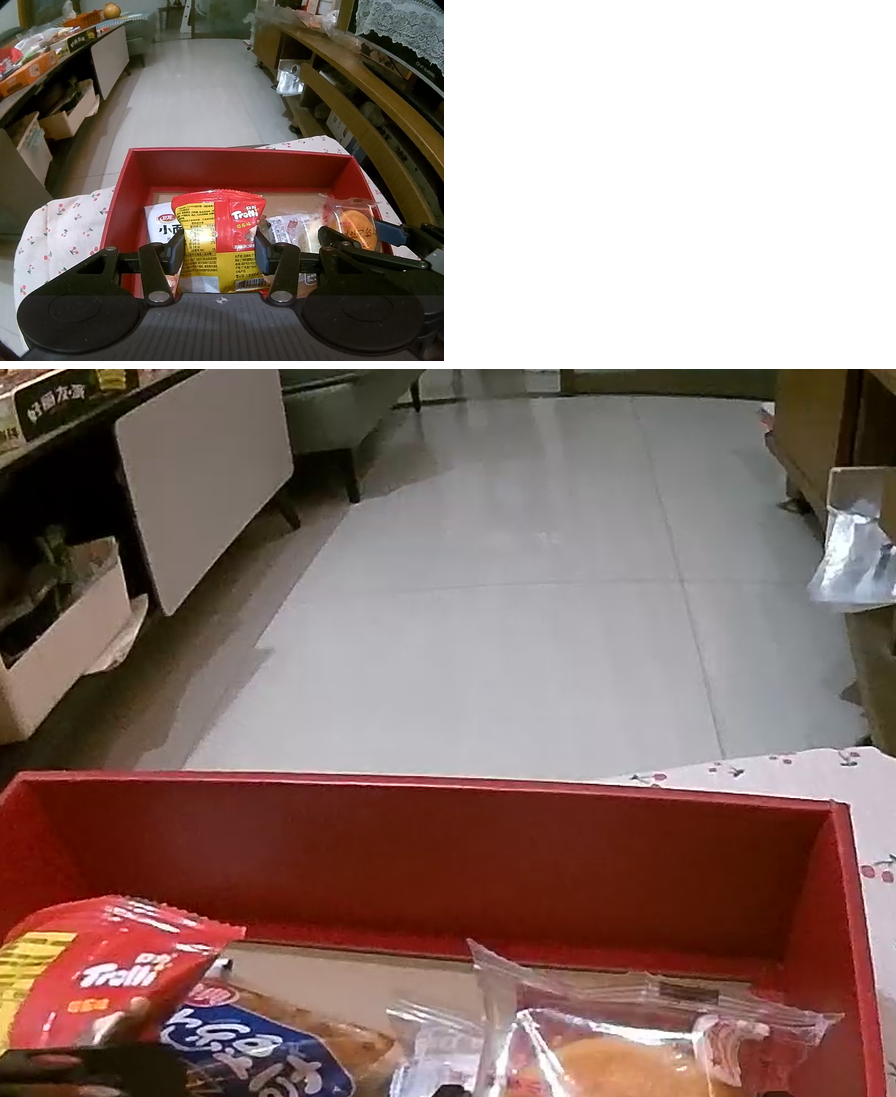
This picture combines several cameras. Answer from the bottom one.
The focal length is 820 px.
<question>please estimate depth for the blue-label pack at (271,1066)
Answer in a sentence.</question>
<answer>From where the picture was taken, the blue-label pack at (271,1066) is about 21.0 centimeters away.</answer>
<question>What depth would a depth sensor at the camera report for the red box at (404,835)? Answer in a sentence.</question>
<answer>Seen from the camera, the red box at (404,835) lies at a depth of 25.1 centimeters.</answer>
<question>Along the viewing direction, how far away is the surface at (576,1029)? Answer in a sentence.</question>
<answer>Relative to the camera, the surface at (576,1029) sits at a depth of 13.3 centimeters.</answer>
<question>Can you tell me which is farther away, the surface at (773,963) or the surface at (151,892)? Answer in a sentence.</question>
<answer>Measured from the camera, the farther of the surface at (773,963) and the surface at (151,892) is the surface at (151,892).</answer>
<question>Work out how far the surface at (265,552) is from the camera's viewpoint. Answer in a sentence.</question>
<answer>Judging by eye, the surface at (265,552) is 144.1 centimeters from the camera.</answer>
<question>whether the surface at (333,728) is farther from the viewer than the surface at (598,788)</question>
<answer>yes</answer>
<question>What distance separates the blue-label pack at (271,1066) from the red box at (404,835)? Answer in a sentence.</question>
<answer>distance from the blue-label pack at (271,1066) to the red box at (404,835) is roughly 8.0 centimeters</answer>
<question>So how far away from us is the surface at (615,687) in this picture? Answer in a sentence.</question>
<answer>From where the picture was taken, the surface at (615,687) is about 93.9 centimeters away.</answer>
